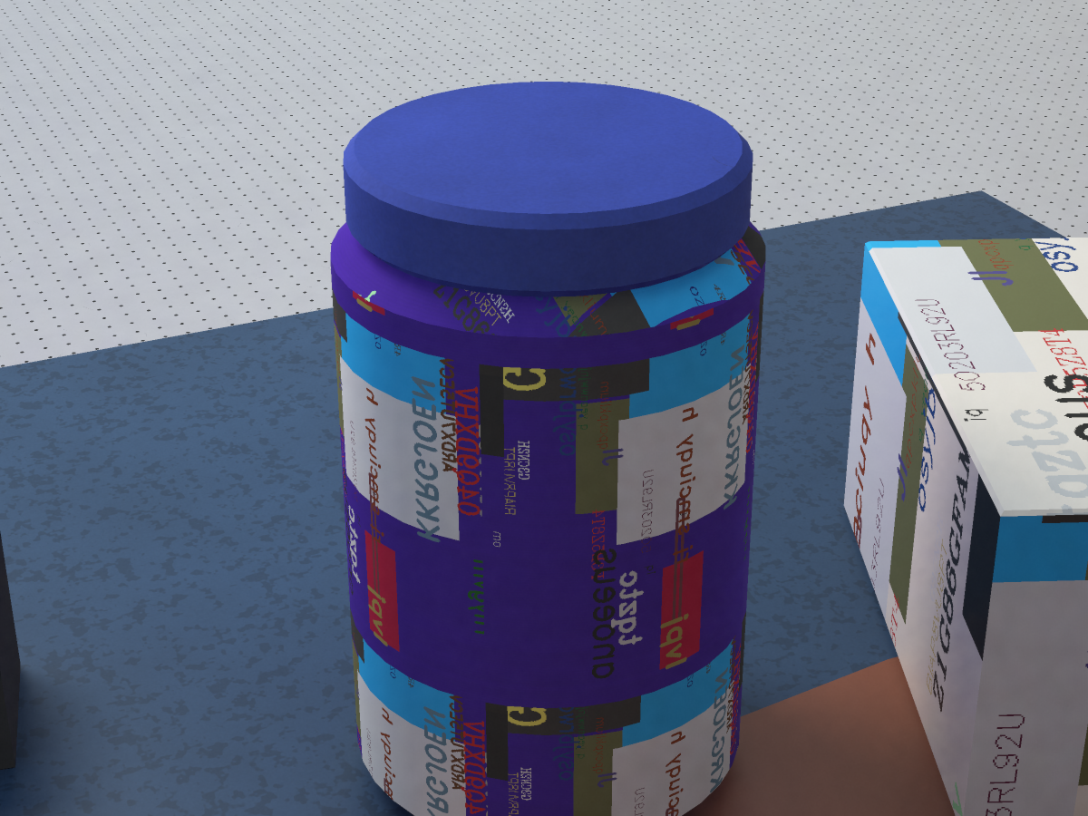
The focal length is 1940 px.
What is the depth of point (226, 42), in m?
3.62
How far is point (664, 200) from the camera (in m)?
0.32
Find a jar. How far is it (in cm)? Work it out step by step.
Position in the image: (548, 446)
Endpoints: (341, 448), (754, 448)
Size in the image = 754 − 341 = 413 px
Actual size ≈ 7.7 cm
Depth = focal length × actual size ÷ size in the image = 1940 × 7.7 ÷ 413 = 36.2 cm
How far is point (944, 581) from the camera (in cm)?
39.4
